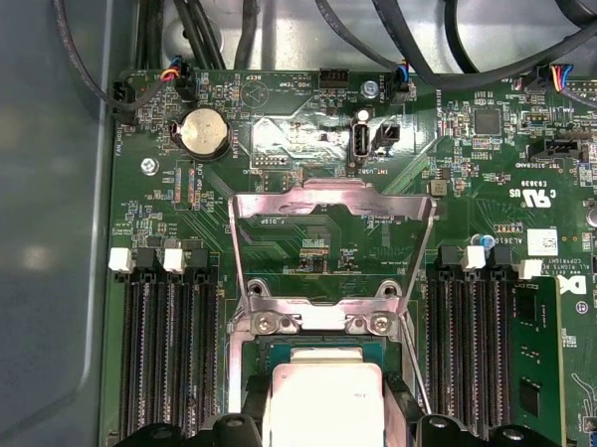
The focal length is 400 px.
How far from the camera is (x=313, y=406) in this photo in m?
0.147

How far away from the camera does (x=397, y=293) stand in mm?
163

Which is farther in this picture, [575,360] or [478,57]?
[478,57]

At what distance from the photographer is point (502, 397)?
0.155 m

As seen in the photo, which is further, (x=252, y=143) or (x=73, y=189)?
(x=252, y=143)

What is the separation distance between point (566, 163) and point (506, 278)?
0.201 feet

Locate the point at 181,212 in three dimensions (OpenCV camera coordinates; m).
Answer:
(-0.049, -0.005, 0.168)

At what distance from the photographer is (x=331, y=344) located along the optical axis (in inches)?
6.10

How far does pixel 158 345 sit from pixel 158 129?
91 mm

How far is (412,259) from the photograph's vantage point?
6.00 inches

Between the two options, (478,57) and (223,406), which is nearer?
(223,406)

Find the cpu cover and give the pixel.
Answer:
[331,199]

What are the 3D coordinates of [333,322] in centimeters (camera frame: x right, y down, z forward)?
(1.4, 3.9, 15.7)

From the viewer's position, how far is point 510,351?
15.5cm

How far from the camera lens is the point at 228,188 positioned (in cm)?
16.9

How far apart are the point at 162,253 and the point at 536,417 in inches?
6.15

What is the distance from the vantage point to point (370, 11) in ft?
0.631

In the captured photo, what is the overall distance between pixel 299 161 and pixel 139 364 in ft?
0.349
